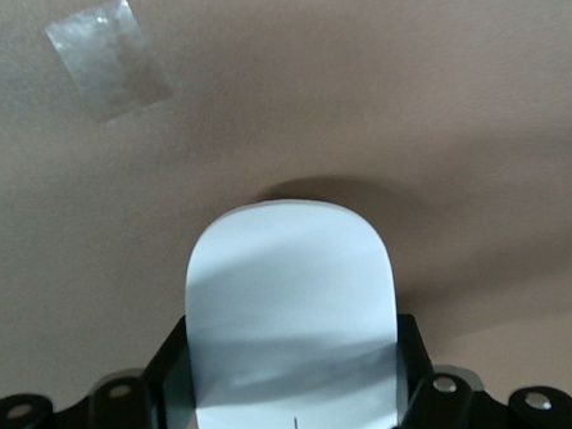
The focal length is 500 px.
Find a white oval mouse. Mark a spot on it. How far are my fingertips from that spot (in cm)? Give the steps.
Where the fingertips would meet: at (298, 337), depth ~ 16.4 cm
White oval mouse: at (293, 310), depth ~ 13.7 cm
Forward = object depth - fingertip depth = 13.7 - 16.4 = -2.7 cm
Right of the fingertips ~ 0.0 cm
Down from the fingertips ~ -1.8 cm
Distance = sqrt(forward**2 + right**2 + down**2) = sqrt((-2.7)**2 + 0.0**2 + (-1.8)**2) = 3.2 cm
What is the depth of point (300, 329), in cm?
13.7
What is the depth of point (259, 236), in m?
0.13
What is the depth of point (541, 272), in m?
0.16
